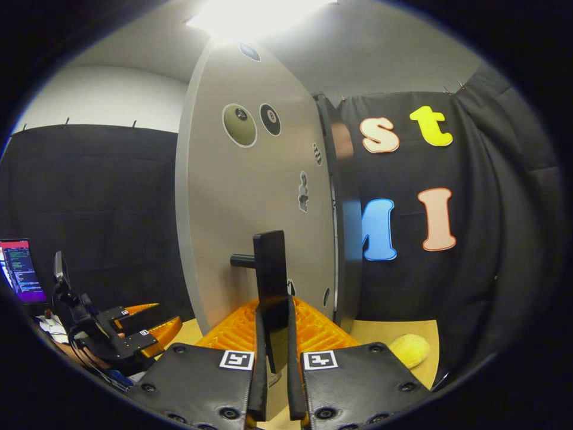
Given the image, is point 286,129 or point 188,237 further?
point 286,129

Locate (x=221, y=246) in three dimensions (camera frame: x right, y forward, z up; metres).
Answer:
(-0.046, 0.127, -0.025)

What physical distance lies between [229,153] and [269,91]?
0.517 ft

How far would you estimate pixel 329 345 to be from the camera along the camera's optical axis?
72 millimetres

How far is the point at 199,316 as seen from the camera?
0.10 m

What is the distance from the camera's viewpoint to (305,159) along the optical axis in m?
0.30

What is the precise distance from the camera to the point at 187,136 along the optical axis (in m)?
0.11

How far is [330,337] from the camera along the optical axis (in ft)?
0.26

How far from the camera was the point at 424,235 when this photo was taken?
667mm

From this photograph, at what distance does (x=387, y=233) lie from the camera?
0.73m

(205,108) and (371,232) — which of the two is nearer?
(205,108)

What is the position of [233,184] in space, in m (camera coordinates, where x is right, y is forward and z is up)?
(-0.041, 0.145, 0.027)

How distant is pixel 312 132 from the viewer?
355mm

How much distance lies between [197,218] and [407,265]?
86.5 cm

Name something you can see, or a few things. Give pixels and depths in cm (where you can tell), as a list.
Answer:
- door (251, 196): 16.4 cm
- yellow fruit (410, 349)
- lit monitor (19, 278)

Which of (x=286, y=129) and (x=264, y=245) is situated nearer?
(x=264, y=245)

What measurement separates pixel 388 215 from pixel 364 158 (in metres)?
0.31
